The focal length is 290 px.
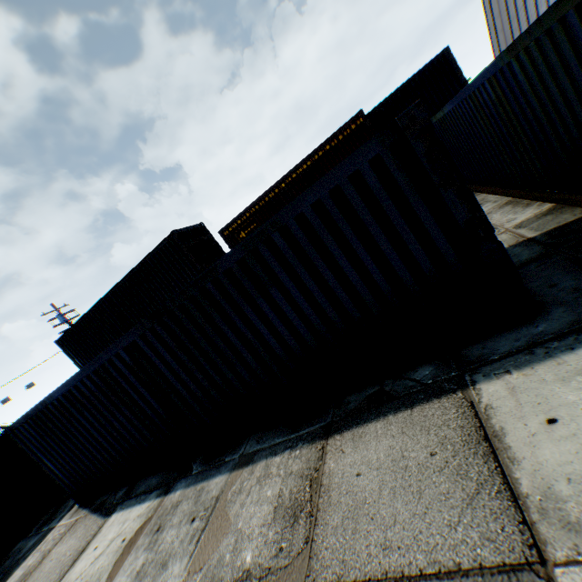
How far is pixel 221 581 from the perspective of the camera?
3.28 metres

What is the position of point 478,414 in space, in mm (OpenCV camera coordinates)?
(1971, 1293, 3055)

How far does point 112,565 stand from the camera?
16.0ft

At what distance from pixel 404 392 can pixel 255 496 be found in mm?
2570

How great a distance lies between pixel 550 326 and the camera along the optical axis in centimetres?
343

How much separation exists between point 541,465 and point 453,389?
1.22m

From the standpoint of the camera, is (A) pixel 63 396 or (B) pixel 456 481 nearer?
(B) pixel 456 481

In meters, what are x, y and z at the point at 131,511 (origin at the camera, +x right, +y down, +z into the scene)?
(-3.35, 4.62, 6.10)

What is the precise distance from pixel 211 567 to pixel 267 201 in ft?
61.8

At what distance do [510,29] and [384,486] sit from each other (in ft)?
130

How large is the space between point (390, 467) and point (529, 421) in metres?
1.41

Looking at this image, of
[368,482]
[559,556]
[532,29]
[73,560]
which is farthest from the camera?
[73,560]

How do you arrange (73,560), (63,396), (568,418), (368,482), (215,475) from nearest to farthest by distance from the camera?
(568,418), (368,482), (215,475), (73,560), (63,396)

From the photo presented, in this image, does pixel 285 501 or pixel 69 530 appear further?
pixel 69 530

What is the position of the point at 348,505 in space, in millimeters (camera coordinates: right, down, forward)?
(615, 2283, 3102)

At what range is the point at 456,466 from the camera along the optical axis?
2.74m

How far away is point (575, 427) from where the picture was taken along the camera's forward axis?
2.41 m

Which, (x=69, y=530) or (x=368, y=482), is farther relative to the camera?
(x=69, y=530)

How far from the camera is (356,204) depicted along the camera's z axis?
3.83 meters

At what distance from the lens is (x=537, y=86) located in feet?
14.8

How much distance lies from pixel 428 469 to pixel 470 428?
0.60m

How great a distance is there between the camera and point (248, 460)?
4988 millimetres

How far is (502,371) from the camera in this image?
10.9ft
